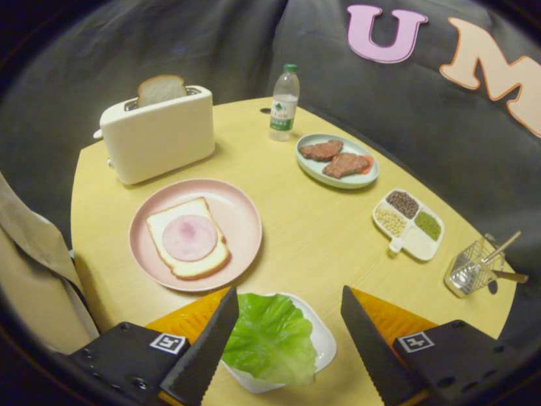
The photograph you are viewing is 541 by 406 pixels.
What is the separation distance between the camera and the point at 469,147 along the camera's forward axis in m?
0.34

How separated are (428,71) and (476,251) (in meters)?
0.51

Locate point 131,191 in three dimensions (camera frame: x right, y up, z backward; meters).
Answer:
(-0.288, 0.027, -0.371)

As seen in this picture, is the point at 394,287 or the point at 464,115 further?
the point at 464,115

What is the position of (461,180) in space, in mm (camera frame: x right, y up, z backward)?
(502, 73, -395)

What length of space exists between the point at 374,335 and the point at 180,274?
0.24 meters

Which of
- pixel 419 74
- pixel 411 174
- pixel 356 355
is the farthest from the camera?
pixel 411 174

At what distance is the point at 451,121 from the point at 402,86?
176 mm

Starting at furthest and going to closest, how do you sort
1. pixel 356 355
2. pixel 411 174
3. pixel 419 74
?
pixel 411 174
pixel 419 74
pixel 356 355

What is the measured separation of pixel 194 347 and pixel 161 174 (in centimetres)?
42.0

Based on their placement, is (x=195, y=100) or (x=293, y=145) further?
(x=293, y=145)

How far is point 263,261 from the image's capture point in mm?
300

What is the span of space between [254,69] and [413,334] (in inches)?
40.97

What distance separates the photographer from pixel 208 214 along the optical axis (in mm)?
316

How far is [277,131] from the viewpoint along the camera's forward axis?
50.1 centimetres

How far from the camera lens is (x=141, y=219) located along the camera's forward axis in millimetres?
301

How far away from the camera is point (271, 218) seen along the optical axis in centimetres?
35.9

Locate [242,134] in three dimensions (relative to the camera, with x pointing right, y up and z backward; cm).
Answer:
(-8.0, 21.1, -54.9)

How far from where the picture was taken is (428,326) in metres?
0.07

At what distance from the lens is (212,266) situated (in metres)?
0.26

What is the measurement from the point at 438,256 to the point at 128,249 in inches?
21.86

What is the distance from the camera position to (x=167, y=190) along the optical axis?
34.0 centimetres

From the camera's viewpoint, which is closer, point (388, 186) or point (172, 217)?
point (172, 217)
